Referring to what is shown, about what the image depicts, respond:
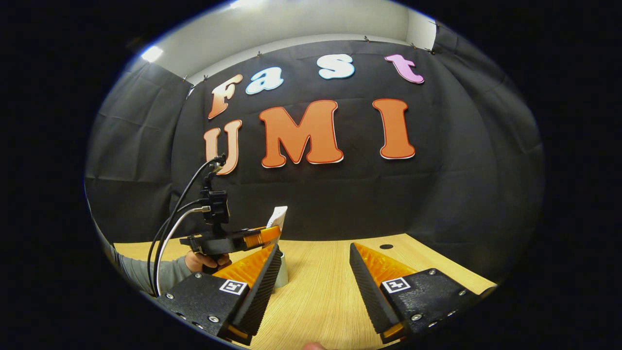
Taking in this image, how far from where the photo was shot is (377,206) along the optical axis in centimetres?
63.2

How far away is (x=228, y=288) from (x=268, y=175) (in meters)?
0.69

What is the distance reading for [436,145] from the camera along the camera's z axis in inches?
20.91

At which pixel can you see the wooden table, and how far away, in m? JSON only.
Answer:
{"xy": [320, 301], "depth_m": 0.274}

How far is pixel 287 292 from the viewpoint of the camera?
0.32m

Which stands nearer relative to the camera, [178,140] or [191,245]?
[191,245]

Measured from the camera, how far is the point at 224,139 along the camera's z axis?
779mm

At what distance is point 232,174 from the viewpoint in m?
0.77

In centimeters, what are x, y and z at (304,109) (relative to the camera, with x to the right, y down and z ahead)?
(-1.7, -42.2, 65.3)

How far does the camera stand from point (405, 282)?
0.06 m

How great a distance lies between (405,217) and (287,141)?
651 mm

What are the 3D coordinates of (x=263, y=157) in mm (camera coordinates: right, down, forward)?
(-214, -174, 721)

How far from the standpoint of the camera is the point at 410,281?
0.06m

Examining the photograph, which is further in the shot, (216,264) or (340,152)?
(340,152)

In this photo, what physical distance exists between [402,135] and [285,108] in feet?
1.81

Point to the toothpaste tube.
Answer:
(277, 218)

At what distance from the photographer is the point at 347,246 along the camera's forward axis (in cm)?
61.2

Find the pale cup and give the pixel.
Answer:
(282,274)

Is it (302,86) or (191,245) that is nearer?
(191,245)

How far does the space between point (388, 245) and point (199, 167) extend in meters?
1.13
